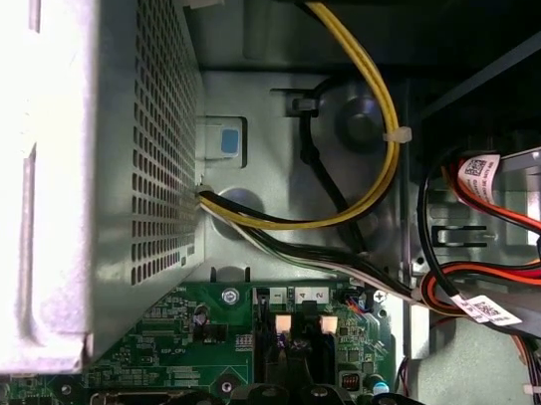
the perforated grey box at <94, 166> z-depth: 5.0 cm
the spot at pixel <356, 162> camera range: 20.9 cm
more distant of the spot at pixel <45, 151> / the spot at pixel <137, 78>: the spot at pixel <137, 78>
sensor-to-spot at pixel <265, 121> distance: 20.7 cm
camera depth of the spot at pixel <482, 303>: 11.9 cm
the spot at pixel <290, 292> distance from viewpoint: 19.1 cm
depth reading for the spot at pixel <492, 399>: 21.2 cm
